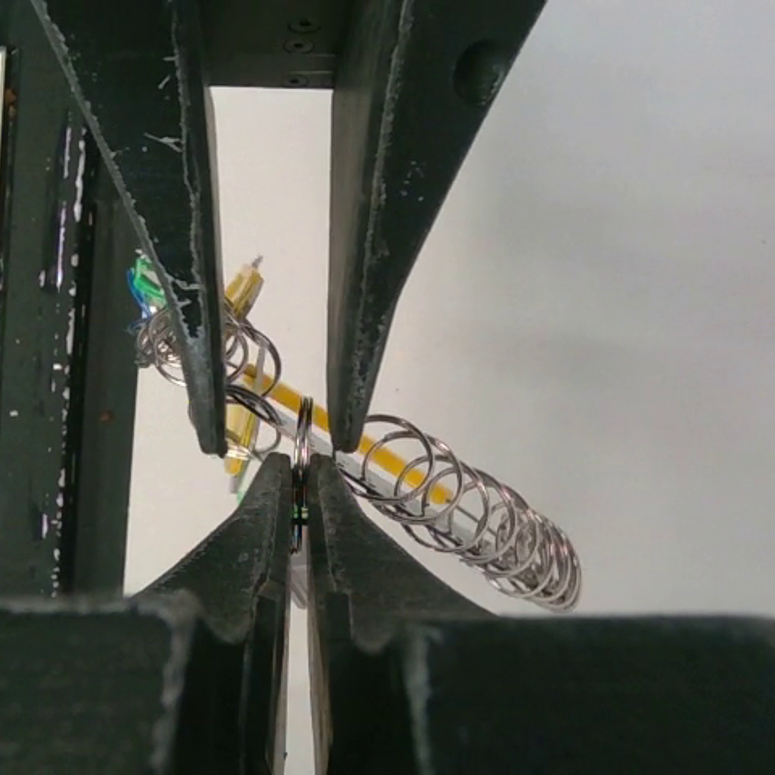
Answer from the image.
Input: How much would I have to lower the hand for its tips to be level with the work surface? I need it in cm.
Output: The fingertips are 29.0 cm off the work surface.
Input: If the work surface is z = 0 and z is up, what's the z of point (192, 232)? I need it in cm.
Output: Measured up from the work surface, point (192, 232) is at 32.2 cm.
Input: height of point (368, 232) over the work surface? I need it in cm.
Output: Point (368, 232) is 32.4 cm above the work surface.
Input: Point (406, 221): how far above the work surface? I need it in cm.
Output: Relative to the work surface, the height of point (406, 221) is 32.5 cm.
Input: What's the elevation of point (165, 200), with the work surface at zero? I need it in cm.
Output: Measured up from the work surface, point (165, 200) is at 32.5 cm.
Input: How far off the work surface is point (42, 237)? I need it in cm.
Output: Measured up from the work surface, point (42, 237) is at 0.0 cm.
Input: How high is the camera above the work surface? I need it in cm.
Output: The camera is 43.6 cm above the work surface.
